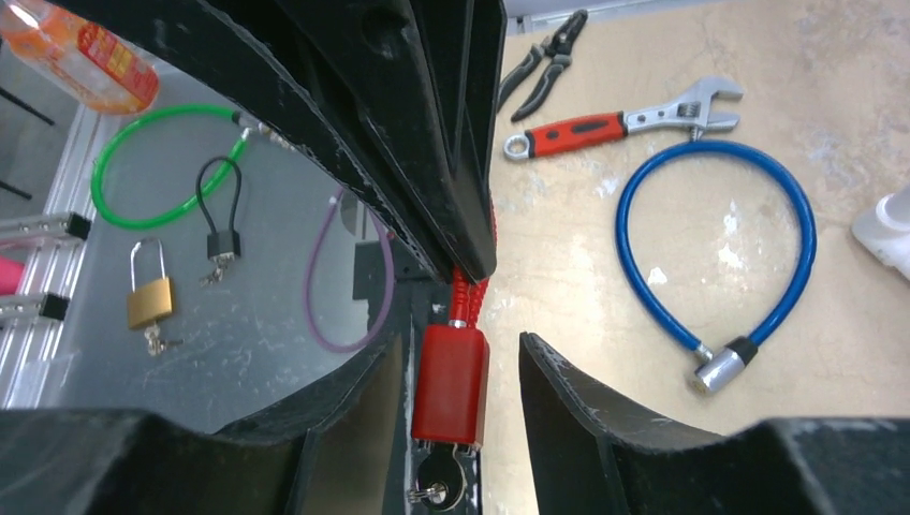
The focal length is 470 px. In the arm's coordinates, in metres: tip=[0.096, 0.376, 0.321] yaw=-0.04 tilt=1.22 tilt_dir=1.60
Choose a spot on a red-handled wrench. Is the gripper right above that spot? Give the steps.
Red-handled wrench: at (570, 134)
Where the gripper would land: (457, 346)
Error right in the image ~ 0.065 m
Error up in the image ~ 0.293 m
Image right, in the arm's axes = (cos(yaw), sin(yaw)) = (cos(-0.04), sin(-0.04)) = (0.999, -0.040)
Image up, in the arm's axes = (-sin(yaw), cos(yaw)) = (0.040, 0.999)
Move = error right * image right + error up * image up = 0.065 * (0.999, -0.040) + 0.293 * (0.040, 0.999) = (0.077, 0.290) m
New position = tip + move = (0.096, 0.376) + (0.077, 0.290) = (0.173, 0.666) m
Distance to move = sqrt(0.077**2 + 0.290**2) = 0.300 m
Lined up (within 0.02 m)? 0.300 >= 0.02, so no
